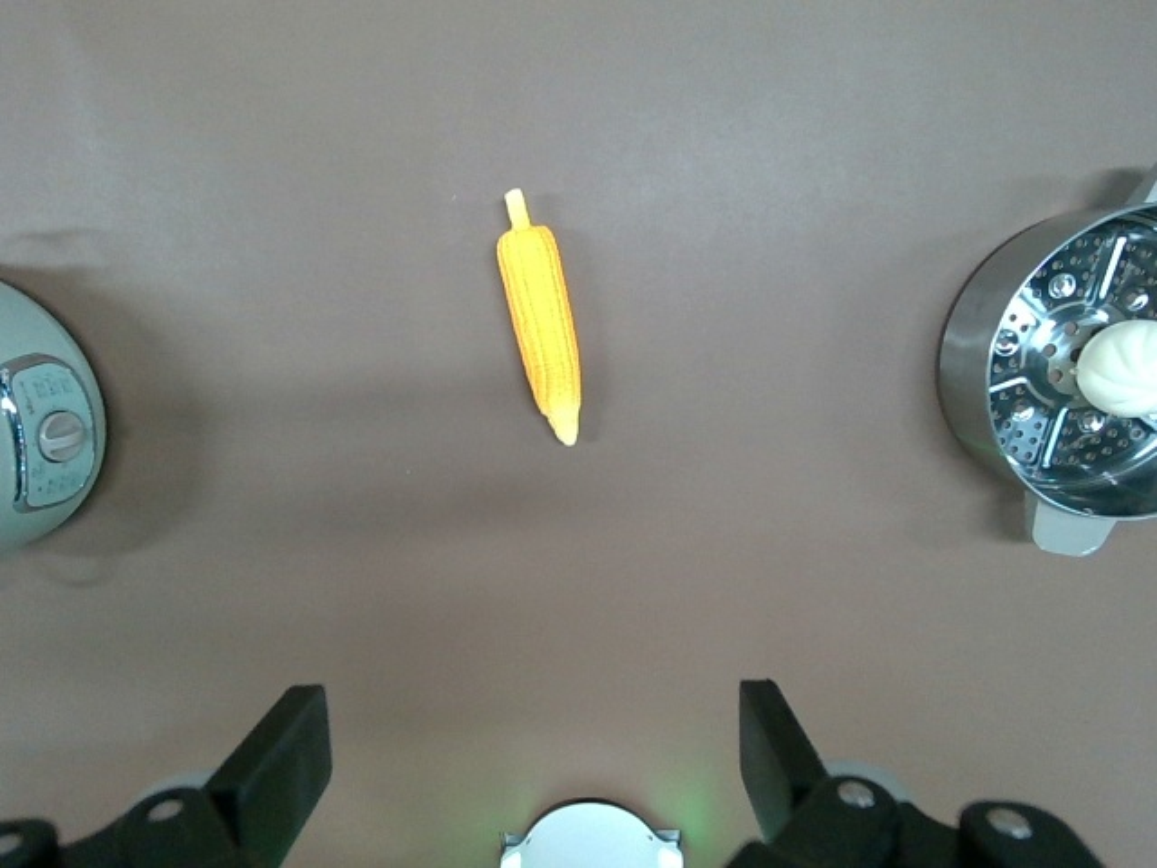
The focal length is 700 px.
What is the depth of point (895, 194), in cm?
54.9
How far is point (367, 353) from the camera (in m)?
0.60
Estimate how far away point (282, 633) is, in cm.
66.0
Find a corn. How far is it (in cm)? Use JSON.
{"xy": [528, 252], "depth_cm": 53.9}
